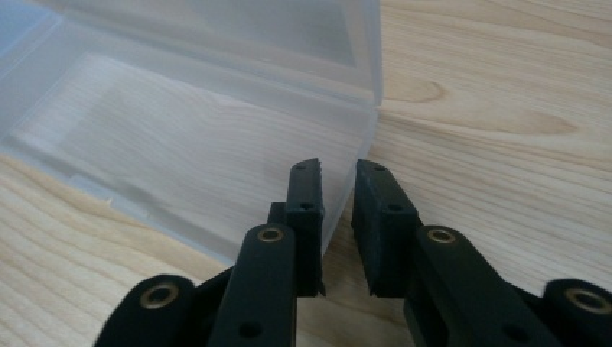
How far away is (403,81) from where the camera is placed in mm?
144

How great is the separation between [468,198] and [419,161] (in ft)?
0.074

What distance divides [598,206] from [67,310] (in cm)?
19.5

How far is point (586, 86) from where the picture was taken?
0.133 metres

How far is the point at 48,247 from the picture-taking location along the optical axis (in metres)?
0.125

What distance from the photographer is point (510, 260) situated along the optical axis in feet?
0.347

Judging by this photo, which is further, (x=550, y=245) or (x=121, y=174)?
(x=121, y=174)

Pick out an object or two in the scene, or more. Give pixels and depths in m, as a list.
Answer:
- box [181, 130]: 0.143 m

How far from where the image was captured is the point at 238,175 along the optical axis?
13.1 cm

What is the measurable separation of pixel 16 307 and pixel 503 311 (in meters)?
0.156

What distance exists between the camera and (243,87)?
13.4 cm

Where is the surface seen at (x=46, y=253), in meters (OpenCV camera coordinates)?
(-0.103, 0.032, 0.124)

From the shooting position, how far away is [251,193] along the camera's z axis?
0.415 feet

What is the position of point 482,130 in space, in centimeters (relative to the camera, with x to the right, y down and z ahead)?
(7.3, -1.7, 12.9)

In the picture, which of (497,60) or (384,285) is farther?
(497,60)

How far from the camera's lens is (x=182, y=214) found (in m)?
0.126

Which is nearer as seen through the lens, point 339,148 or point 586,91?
point 339,148

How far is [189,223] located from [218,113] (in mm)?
49
